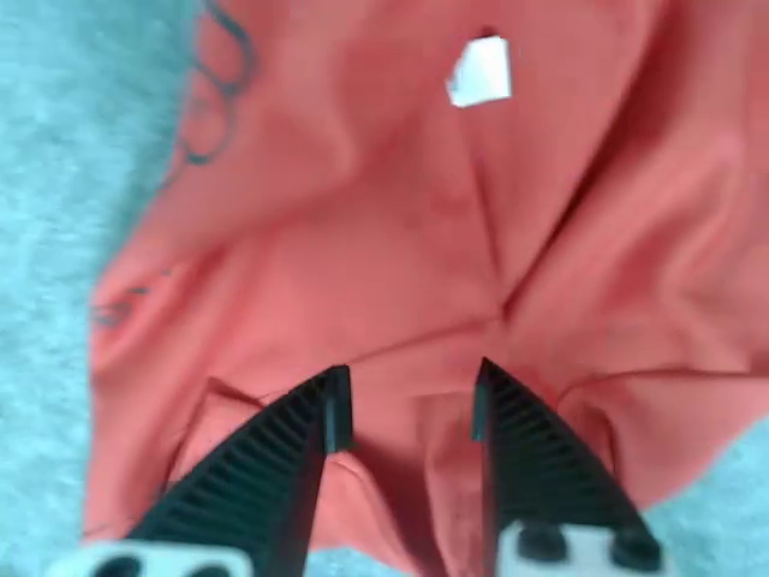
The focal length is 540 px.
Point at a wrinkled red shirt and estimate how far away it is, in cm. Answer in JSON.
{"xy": [359, 239], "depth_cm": 16.0}
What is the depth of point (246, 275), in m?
0.16
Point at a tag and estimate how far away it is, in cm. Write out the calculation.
Position in the image: (481, 72)
Edge pixels: (450, 77), (509, 64)
Apparent size = √((509 − 450)² + (77 − 64)²) = 60 px
Physical size ≈ 1.5 cm
Depth = focal length × physical size ÷ apparent size = 540 × 1.5 ÷ 60 = 13.5 cm
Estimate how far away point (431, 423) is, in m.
0.18
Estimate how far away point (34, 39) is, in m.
0.14
